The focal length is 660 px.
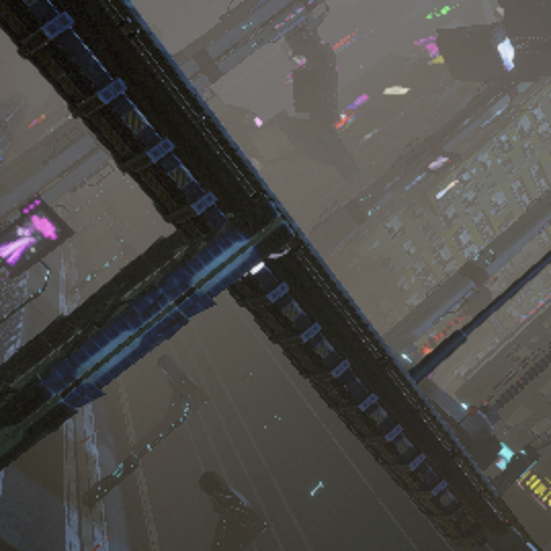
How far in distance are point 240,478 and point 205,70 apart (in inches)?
1223

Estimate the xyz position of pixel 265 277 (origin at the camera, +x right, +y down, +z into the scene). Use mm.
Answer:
(-101, 94, 15166)

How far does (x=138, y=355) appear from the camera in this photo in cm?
1489

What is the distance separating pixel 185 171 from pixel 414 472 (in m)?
10.6

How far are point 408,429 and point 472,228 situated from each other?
5872 cm

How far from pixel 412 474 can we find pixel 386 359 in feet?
11.4

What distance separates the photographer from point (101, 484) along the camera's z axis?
91.2ft

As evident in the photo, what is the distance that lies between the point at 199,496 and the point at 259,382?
7.32m

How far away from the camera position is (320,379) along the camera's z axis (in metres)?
16.5

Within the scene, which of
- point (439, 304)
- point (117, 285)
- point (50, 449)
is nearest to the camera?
point (117, 285)

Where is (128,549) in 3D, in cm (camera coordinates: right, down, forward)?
(-572, 1126, 2766)

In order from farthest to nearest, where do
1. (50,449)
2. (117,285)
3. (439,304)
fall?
(439,304)
(50,449)
(117,285)

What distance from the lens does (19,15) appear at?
13116 mm

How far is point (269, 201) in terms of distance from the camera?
1474cm

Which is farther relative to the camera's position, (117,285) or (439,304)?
(439,304)

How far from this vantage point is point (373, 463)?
25.6 metres

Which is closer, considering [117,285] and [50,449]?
[117,285]

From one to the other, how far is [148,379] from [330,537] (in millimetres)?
23684

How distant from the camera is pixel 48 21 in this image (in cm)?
1267

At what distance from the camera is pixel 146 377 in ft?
151

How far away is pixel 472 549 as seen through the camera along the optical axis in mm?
19792

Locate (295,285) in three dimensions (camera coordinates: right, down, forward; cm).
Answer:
(60, 28, 1543)
